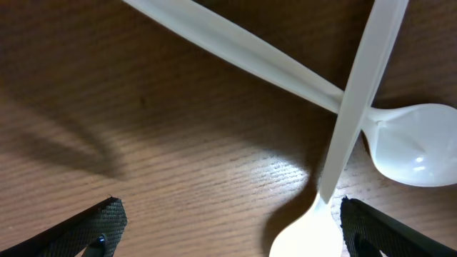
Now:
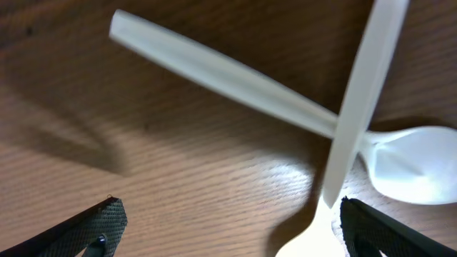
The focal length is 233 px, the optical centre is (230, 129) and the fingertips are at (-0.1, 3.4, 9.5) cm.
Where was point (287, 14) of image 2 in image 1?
out of view
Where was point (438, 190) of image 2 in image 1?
[439, 171]
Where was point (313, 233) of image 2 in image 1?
[311, 218]
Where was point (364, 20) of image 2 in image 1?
out of view
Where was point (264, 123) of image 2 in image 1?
[267, 98]
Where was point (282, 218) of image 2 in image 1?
[280, 202]
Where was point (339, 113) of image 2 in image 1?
[345, 88]
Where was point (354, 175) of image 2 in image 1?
[355, 156]
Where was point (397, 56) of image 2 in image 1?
[402, 31]
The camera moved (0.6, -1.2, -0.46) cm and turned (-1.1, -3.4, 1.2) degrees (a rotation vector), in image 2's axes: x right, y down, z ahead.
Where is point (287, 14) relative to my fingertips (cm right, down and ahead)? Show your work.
Match in image 1: out of view, so can't triangulate
Depth by eye: about 7.6 cm
Right of the camera = (x - centre x) * depth / focal length = (287 - 230) * 7.6 / 233 = 1.9 cm
Down from the camera = (y - centre y) * depth / focal length = (14 - 129) * 7.6 / 233 = -3.8 cm
From the fingertips = (right, down, depth) - fingertips = (1.9, -3.8, 7.6) - (-0.1, 3.4, 9.5) = (2.0, -7.2, -1.9) cm
Would closing now pinch that exact spot? no
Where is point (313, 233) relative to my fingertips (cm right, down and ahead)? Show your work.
Match in image 1: (311, 218)
Lens distortion: small
With the camera's turn undone = (311, 218) rotated by (1.1, 3.4, -1.2) degrees = (328, 213)
Disparity in y = 213 - 233 = -20 px
Pixels from centre = 213 - 129 = 84 px
Depth = (focal length * move down - pixels from centre * move ahead) / disparity = (233 * (-1.2) - 84 * (-0.46)) / (-20) = (-279.6 - (-38.64)) / (-20) = -240.96 / (-20) = 12.0 cm
Right of the camera = (x - centre x) * depth / focal length = (313 - 230) * 12.0 / 233 = 4.3 cm
Down from the camera = (y - centre y) * depth / focal length = (233 - 129) * 12.0 / 233 = 5.4 cm
From the fingertips = (right, down, depth) - fingertips = (4.3, 5.4, 12.0) - (-0.1, 3.4, 9.5) = (4.4, 2.0, 2.5) cm
Would closing now pinch that exact spot? no
